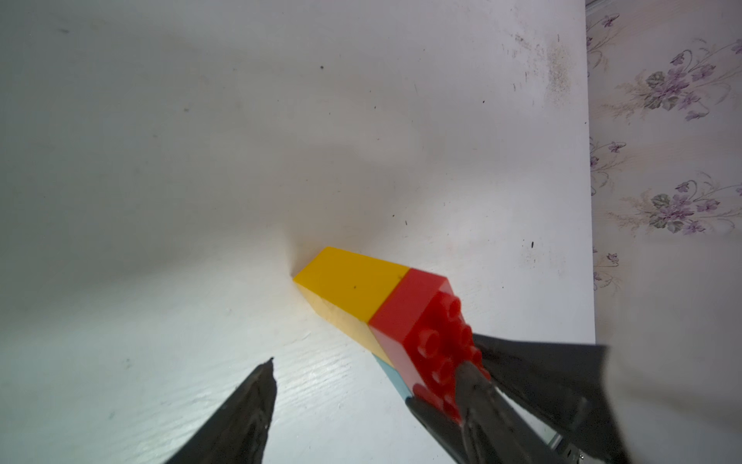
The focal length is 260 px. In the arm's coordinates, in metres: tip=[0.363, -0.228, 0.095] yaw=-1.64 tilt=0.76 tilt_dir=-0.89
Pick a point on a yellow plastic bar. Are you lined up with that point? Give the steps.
Yellow plastic bar: pixel (349, 281)
Where the gripper would land, going straight down: (288, 315)
Offset right in the image ≈ 0.017 m
Offset up in the image ≈ 0.025 m
Image right, in the arm's axes = (cos(yaw), sin(yaw)) = (cos(-1.64), sin(-1.64)) = (-0.069, -0.998)
Image up, in the arm's axes = (-sin(yaw), cos(yaw)) = (0.998, -0.069)
Move = offset right × image right + offset up × image up = 0.017 × (-0.069, -0.998) + 0.025 × (0.998, -0.069) = (0.024, -0.019) m
Goal = tip + move = (0.363, -0.228) + (0.024, -0.019) = (0.387, -0.247) m
Length of the move = √(0.024² + (-0.019)²) = 0.031 m
Lined up (within 0.02 m)? 0.031 ≥ 0.02, so no
